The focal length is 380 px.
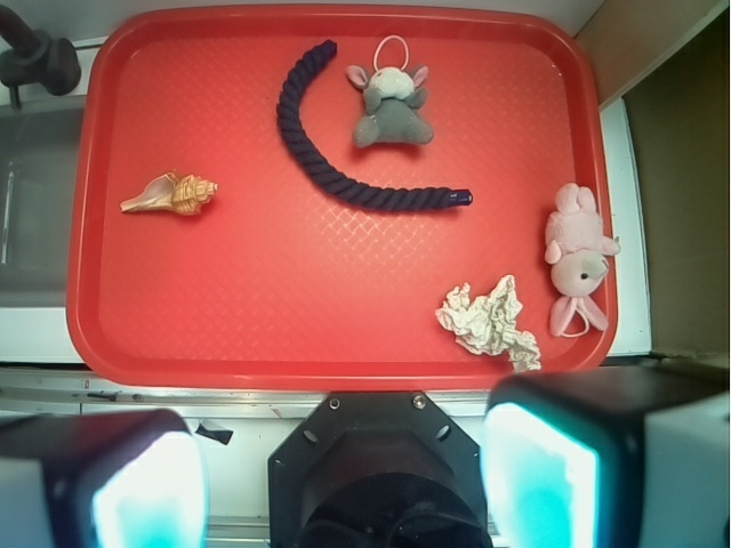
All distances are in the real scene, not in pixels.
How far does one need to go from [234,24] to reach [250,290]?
0.22 metres

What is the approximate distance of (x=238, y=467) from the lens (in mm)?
273

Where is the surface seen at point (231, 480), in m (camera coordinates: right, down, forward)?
(-0.086, 0.149, 0.272)

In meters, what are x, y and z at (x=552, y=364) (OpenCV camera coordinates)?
(0.155, 0.064, 0.278)

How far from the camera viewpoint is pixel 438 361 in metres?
0.28

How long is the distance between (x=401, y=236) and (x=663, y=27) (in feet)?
0.75

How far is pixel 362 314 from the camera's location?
0.28 metres

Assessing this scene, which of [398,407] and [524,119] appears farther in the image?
[524,119]

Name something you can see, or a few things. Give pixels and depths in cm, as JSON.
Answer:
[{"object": "pink plush toy", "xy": [577, 256], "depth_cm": 26.6}, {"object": "white paper", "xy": [488, 322], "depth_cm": 26.7}, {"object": "red tray", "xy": [320, 354], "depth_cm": 27.8}]

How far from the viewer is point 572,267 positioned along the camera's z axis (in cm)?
26.7

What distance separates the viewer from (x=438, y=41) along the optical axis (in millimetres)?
310

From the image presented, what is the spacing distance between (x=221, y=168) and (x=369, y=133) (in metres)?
0.12

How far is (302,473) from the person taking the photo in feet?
0.81

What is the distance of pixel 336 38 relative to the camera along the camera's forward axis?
1.010 ft

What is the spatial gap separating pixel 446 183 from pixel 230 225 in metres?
0.17

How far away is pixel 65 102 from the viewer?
0.954 ft
